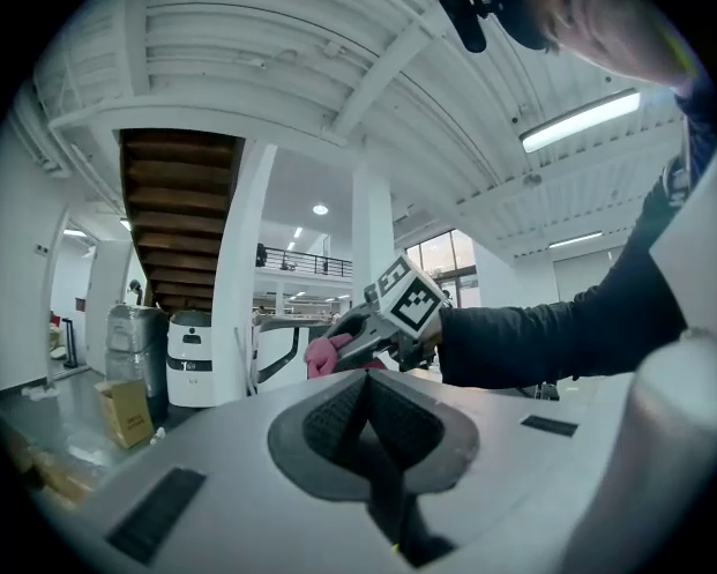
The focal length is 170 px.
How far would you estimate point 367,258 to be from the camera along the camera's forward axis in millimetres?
1160

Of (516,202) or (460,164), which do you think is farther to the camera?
(516,202)

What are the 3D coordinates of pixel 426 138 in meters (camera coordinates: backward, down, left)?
(-1.263, -1.399, -0.628)

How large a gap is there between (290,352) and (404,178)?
187.2cm

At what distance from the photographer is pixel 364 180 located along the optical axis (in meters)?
1.294

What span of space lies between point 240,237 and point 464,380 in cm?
122.2

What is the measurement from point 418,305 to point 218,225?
2.260 metres

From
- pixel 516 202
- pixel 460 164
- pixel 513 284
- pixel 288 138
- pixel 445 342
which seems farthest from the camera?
pixel 513 284

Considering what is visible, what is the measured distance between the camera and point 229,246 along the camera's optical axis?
2.940 ft

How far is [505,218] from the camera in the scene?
7.813 ft

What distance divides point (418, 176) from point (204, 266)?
279.3cm

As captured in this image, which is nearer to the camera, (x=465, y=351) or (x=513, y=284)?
(x=465, y=351)

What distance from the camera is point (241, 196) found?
95.1 centimetres

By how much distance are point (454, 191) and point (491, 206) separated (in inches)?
21.64

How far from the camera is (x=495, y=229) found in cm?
276.5

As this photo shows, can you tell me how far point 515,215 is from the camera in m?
2.228

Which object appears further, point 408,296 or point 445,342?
point 445,342

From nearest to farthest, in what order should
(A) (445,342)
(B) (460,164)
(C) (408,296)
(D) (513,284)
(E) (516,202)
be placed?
1. (C) (408,296)
2. (A) (445,342)
3. (B) (460,164)
4. (E) (516,202)
5. (D) (513,284)

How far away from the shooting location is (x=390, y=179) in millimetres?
1527

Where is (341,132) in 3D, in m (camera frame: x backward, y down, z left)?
(-1.096, -1.215, 0.145)

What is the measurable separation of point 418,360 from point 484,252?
6.235m

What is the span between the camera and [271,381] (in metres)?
1.146

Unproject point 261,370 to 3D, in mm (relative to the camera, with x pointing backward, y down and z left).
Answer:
(-1182, 642, 750)
